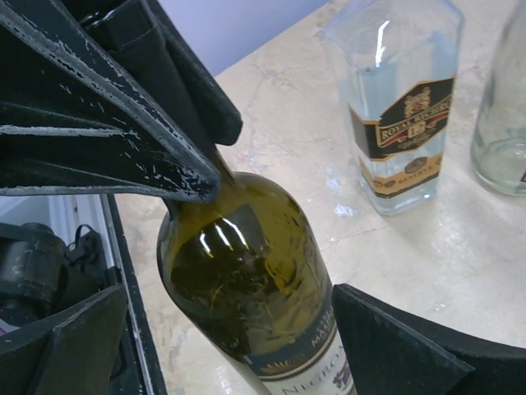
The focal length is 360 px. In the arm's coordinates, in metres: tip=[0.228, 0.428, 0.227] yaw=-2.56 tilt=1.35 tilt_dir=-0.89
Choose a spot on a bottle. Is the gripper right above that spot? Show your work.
Bottle: at (391, 37)
Going straight down, the gripper lands at: (229, 289)
Error right in the image ~ 0.095 m
Error up in the image ~ 0.134 m
Image right, in the arm's axes = (cos(yaw), sin(yaw)) = (cos(-2.56), sin(-2.56)) = (-0.836, -0.549)
Image up, in the arm's axes = (-sin(yaw), cos(yaw)) = (0.549, -0.836)
Move = error right * image right + error up * image up = 0.095 * (-0.836, -0.549) + 0.134 * (0.549, -0.836) = (-0.006, -0.164) m
New position = tip + move = (0.228, 0.428) + (-0.006, -0.164) = (0.222, 0.264) m
Distance to move = sqrt((-0.006)**2 + (-0.164)**2) = 0.164 m
Lined up (within 0.02 m)? 0.164 >= 0.02, so no
